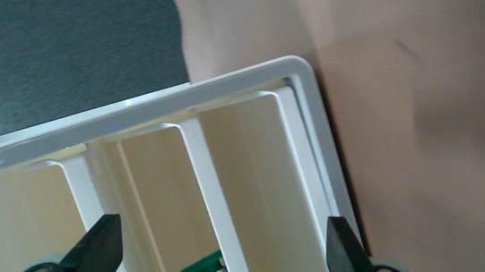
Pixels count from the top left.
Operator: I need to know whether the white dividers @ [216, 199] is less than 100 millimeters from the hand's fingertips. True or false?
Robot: True
